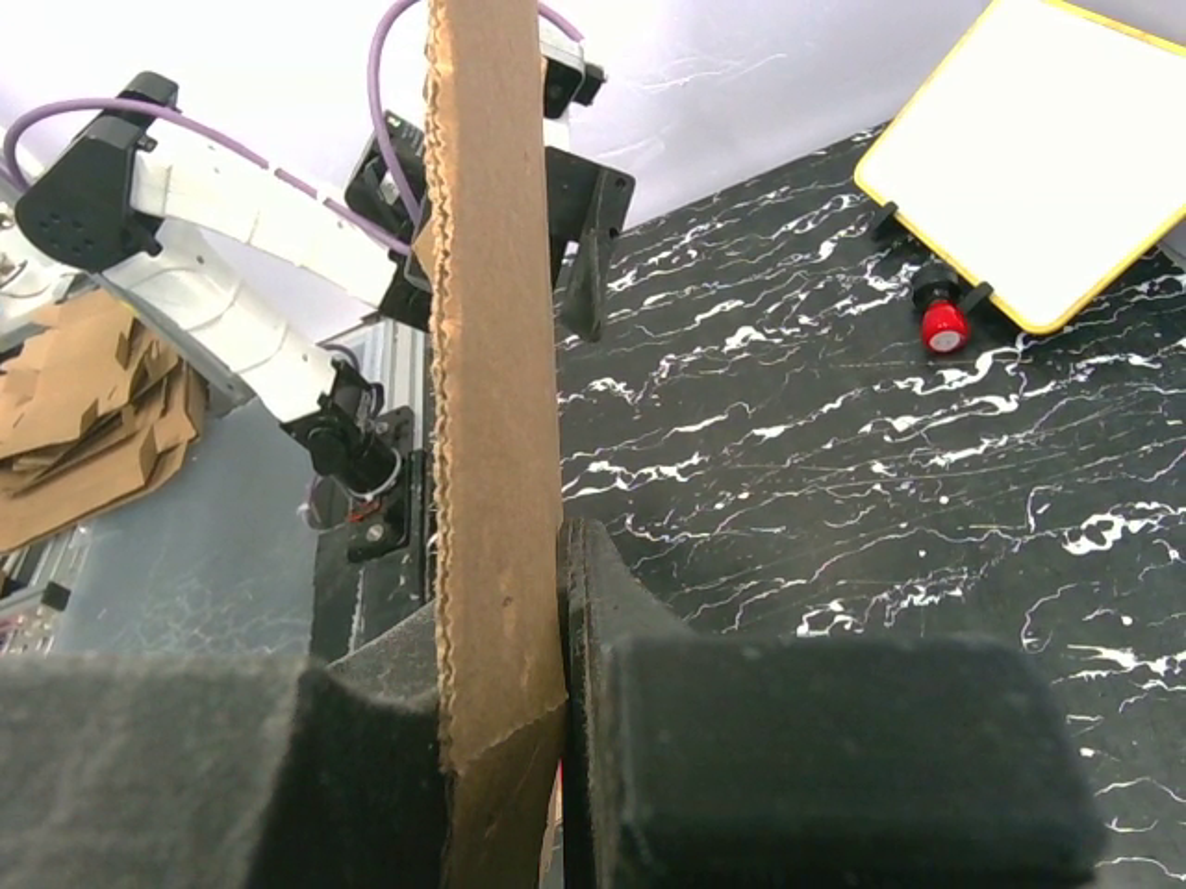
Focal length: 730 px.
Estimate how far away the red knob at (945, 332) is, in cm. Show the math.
Physical size ~ 4.2 cm
Opposite edges: (945, 302), (945, 352)
Apparent size = 352 - 302 = 50 px
Depth = focal length * physical size / apparent size = 730 * 4.2 / 50 = 61.3 cm
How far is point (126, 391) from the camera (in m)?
1.01
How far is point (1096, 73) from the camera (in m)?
0.59
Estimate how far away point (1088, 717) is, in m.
0.43
